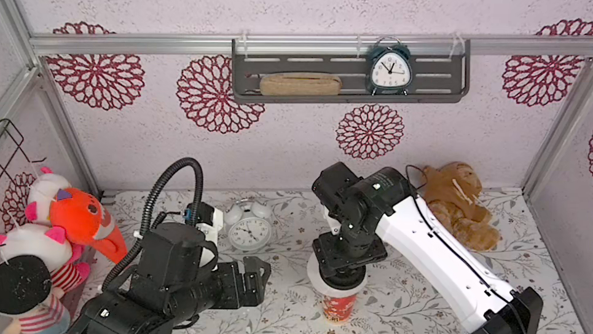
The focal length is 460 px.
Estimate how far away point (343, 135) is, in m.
1.16
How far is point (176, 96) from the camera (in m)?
1.06
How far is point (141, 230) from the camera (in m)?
0.51
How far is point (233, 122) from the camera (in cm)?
112.1
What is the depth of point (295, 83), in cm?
89.9
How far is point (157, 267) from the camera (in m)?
0.50
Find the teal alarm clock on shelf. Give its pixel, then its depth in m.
(391, 66), 0.914 m
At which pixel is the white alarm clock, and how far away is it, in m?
(250, 222), 1.051 m
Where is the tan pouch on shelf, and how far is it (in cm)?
(271, 84), 90.0 cm
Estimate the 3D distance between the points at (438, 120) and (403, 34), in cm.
26.0
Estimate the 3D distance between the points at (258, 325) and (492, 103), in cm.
75.3
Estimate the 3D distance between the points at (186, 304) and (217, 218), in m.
0.14
